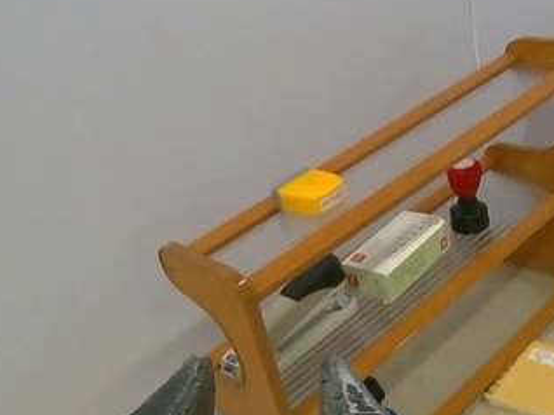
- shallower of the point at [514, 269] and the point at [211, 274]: The point at [211, 274]
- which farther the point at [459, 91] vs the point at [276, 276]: The point at [459, 91]
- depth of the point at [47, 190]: 56.8 centimetres
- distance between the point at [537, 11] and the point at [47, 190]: 58.6 centimetres
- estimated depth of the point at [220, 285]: 47.2 centimetres
